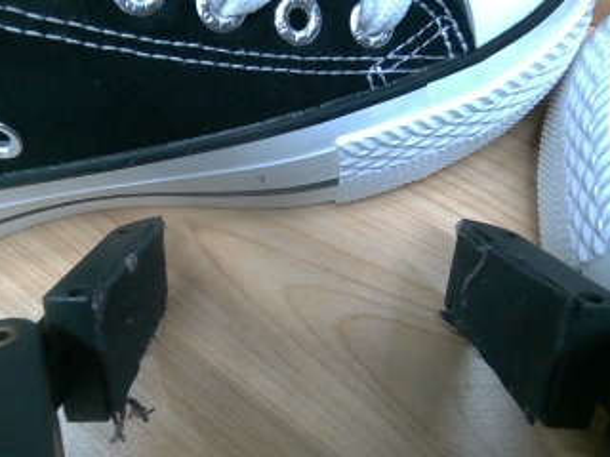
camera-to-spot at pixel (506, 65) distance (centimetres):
9.5
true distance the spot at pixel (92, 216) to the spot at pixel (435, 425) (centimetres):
10.2
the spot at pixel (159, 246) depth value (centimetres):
8.4
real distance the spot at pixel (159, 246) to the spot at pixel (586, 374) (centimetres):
7.8
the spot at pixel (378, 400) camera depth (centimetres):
9.6
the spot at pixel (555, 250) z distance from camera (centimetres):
10.7
